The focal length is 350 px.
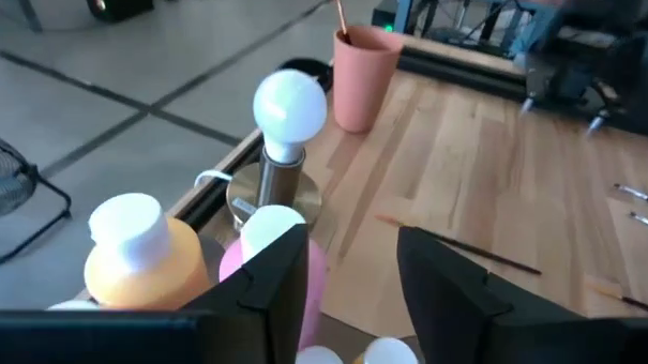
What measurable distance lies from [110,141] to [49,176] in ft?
1.028

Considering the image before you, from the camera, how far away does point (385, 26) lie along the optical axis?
2.206 m

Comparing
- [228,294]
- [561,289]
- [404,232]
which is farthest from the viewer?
[561,289]

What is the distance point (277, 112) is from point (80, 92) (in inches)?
92.71

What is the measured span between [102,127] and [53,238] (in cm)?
74.7

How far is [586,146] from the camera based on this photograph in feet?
1.706

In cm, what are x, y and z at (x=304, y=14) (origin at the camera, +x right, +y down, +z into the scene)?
(-19.1, -165.9, 344.2)

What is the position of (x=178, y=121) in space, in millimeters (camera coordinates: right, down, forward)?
(-809, -336, 1926)

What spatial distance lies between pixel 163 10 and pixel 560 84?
11.601ft

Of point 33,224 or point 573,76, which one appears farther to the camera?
point 33,224

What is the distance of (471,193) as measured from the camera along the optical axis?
0.418 meters

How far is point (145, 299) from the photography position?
144 millimetres

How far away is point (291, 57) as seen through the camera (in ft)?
8.781

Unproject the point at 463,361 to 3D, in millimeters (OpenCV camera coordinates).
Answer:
(27, 35, 67)

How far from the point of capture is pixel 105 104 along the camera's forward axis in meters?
1.997

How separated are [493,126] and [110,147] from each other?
178.0cm

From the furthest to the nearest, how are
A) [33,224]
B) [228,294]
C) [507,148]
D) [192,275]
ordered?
[33,224] → [507,148] → [192,275] → [228,294]

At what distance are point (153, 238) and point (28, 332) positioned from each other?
11.5 centimetres

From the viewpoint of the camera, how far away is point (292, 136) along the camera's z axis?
272 mm

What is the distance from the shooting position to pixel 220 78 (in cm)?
233.7

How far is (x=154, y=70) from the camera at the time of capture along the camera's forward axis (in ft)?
7.719

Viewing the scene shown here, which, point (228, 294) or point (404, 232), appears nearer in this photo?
point (228, 294)

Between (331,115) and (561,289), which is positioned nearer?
(561,289)
